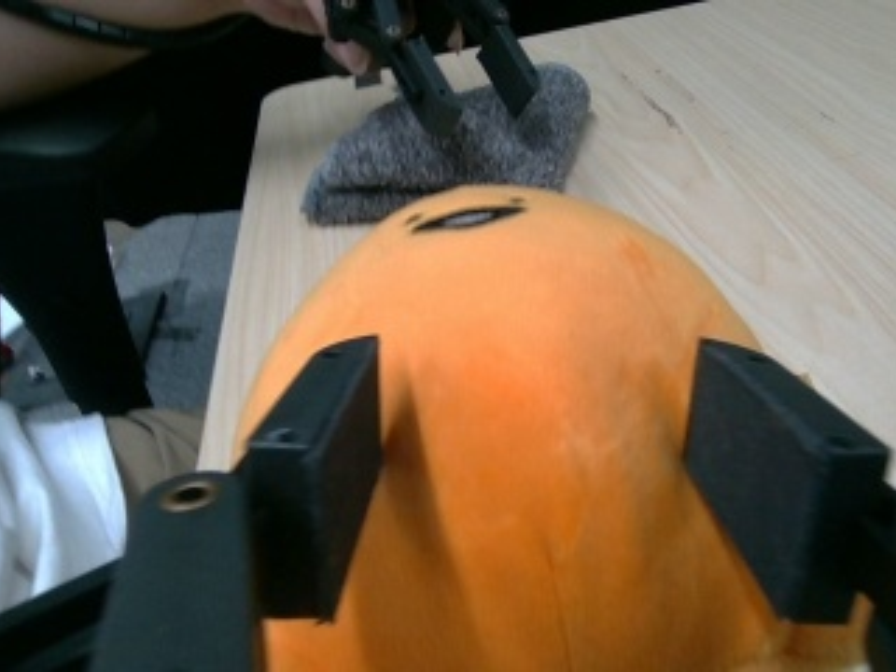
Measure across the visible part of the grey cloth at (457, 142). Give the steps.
True size ≈ 15.2 cm
Opposite edges: (321, 165), (584, 121)
Size in the image = √((584 - 321)² + (165 - 121)²) = 267 px
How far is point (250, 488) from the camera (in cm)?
6.7
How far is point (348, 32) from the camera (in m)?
0.273
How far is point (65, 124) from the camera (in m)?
0.352
